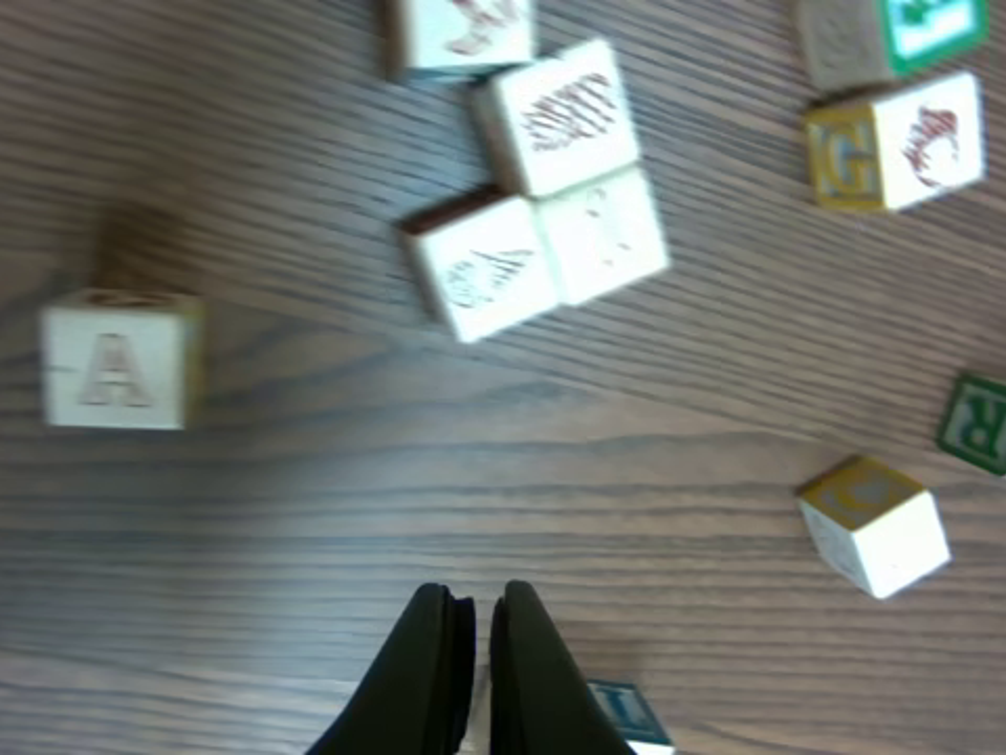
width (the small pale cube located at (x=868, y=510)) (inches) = 1.7
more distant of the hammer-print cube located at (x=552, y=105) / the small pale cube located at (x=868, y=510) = small pale cube
